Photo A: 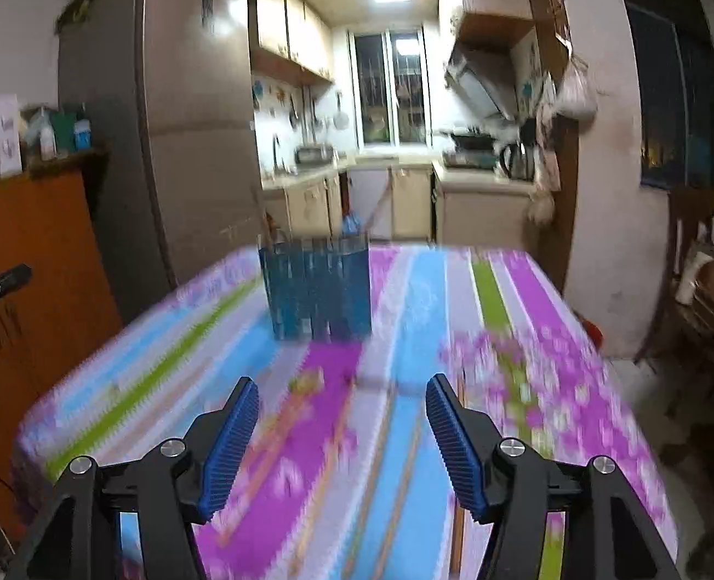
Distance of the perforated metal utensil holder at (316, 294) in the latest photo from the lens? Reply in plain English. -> I'd say 43.8 cm.
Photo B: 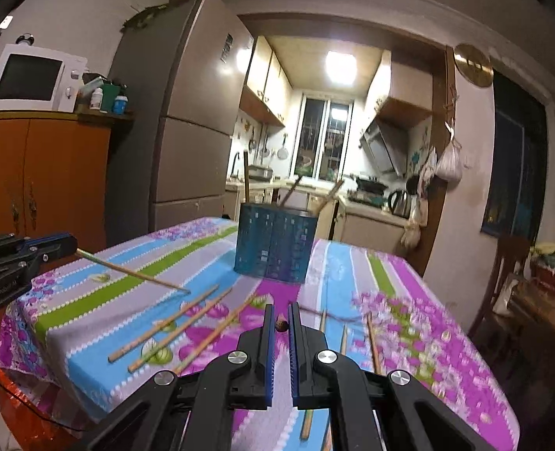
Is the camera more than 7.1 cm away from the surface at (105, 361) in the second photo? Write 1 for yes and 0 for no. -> 1
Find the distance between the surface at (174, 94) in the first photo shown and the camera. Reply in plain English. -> 76.4 cm.
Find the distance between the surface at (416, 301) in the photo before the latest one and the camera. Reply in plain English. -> 56.4 cm.
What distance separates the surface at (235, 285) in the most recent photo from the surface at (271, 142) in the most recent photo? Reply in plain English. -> roughly 334.6 cm
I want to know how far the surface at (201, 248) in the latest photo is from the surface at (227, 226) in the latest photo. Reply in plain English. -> The distance is about 27.1 cm.
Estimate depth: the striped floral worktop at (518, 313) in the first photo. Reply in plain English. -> The depth is 50.1 cm.
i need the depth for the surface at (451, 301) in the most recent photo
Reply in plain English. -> Estimated at 128.1 cm.
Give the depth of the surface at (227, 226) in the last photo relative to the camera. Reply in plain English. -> Somewhere near 83.1 cm.
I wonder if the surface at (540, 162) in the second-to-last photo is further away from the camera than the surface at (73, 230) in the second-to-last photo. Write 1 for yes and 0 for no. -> 1
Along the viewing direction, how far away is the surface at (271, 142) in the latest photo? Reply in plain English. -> Roughly 346.8 cm.
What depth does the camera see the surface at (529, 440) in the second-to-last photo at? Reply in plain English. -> Roughly 27.5 cm from the viewpoint.
